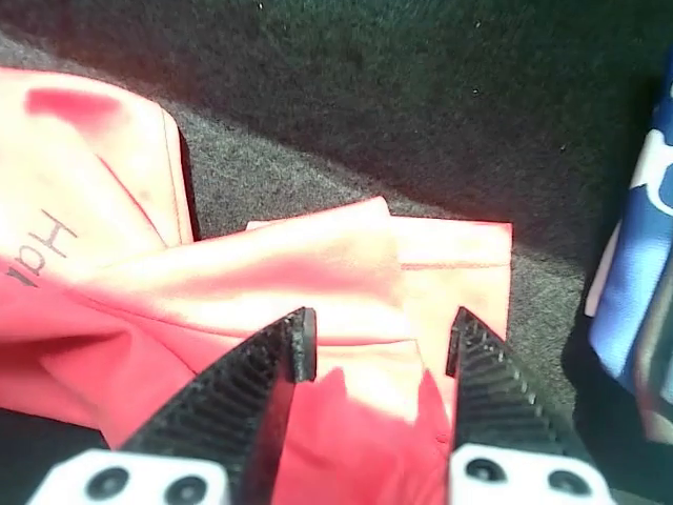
what is distance of the point at column 559, row 163 to the camera
a: 213 millimeters
b: 310 millimeters
a
Does the point at column 443, row 23 appear closer to the camera than the point at column 224, row 441 in this picture?
a: Yes
b: No
b
Give me the depth of the point at column 606, row 80.
a: 356 millimeters
b: 209 millimeters
b
what's the gap in depth from the point at column 249, row 366 to the point at column 394, row 370
a: 95 millimeters
b: 63 millimeters
c: 27 millimeters
d: 41 millimeters
a
Report the depth value at the point at column 617, row 119.
a: 112 millimeters
b: 211 millimeters
c: 745 millimeters
d: 397 millimeters
b
Tell me how far it is between the point at column 249, row 366 and the point at column 443, row 23.
a: 172 millimeters
b: 311 millimeters
a
